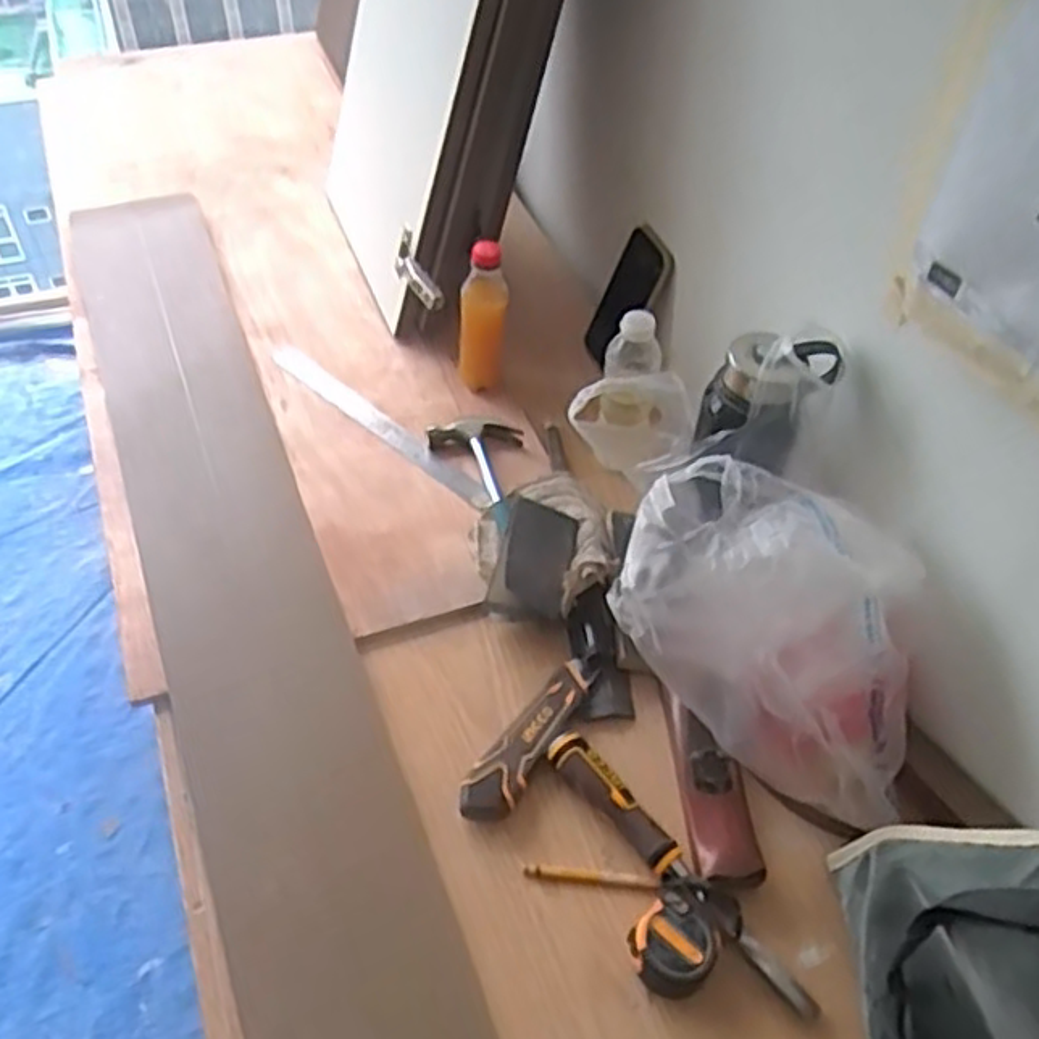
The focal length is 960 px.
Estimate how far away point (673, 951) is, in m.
0.68
